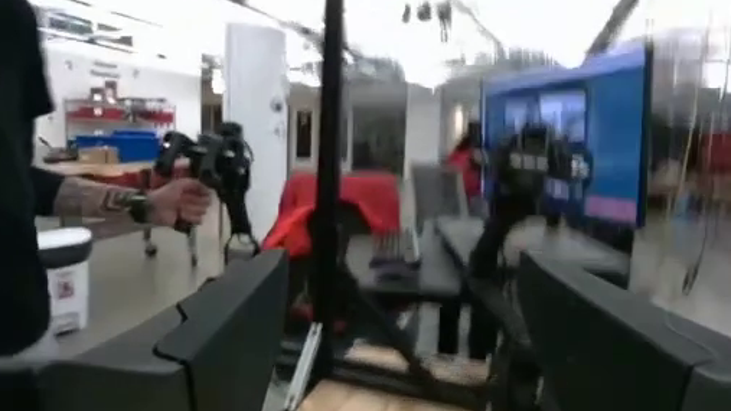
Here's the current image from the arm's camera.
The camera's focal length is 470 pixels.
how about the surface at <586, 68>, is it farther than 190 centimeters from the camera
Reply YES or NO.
NO.
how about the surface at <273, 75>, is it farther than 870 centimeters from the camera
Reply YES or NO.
NO.
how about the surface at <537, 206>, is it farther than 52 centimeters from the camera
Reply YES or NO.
YES.
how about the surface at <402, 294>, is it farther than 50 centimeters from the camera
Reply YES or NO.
YES.
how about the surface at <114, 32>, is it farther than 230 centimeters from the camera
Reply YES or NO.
YES.
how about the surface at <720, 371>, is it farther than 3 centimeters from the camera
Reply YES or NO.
YES.
